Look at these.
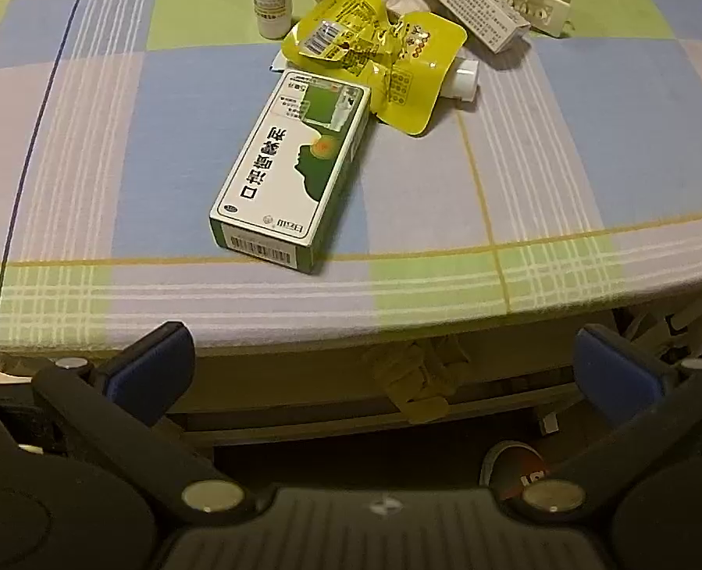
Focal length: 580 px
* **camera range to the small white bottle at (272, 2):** 35.7 cm.
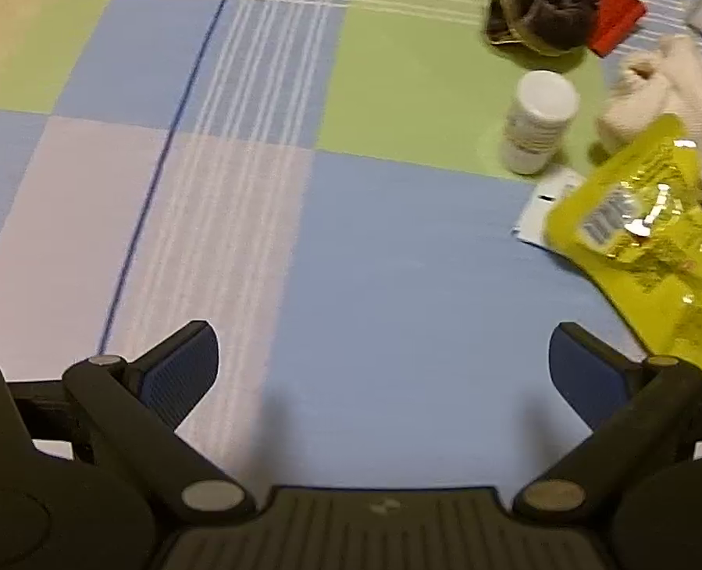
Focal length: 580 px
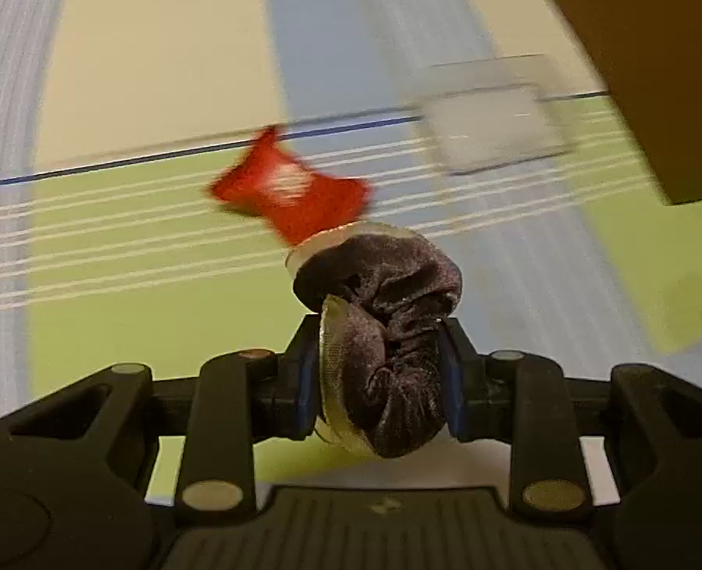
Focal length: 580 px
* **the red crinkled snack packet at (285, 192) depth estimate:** 26.3 cm.
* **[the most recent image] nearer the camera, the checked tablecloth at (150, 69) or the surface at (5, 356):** The surface at (5, 356).
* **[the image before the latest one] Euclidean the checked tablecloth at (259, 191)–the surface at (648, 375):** 19.6 cm.
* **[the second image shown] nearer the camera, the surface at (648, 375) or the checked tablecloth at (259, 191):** The surface at (648, 375).
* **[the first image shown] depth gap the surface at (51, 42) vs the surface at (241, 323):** 8.3 cm.
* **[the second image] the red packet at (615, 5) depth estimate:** 27.7 cm.
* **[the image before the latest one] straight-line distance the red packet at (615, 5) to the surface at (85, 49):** 30.5 cm.
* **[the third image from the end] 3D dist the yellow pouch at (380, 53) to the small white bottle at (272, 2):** 8.6 cm.
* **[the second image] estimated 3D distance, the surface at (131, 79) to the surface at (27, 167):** 7.3 cm.
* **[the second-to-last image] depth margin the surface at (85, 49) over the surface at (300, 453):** 6.6 cm.
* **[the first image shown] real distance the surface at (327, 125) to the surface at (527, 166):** 12.9 cm.
